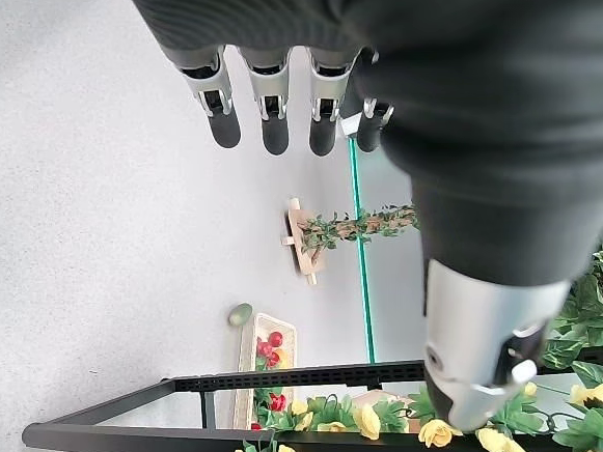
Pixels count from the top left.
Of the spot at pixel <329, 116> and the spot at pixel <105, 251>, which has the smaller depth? The spot at pixel <329, 116>.
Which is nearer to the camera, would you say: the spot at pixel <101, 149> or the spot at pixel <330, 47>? The spot at pixel <330, 47>.
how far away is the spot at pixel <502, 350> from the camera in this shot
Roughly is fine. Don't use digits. Six centimetres.
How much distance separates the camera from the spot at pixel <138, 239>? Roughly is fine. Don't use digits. Eighty centimetres.
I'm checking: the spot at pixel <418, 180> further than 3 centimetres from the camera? Yes.
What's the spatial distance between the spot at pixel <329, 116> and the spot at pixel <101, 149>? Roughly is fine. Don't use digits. Seventy-eight centimetres.
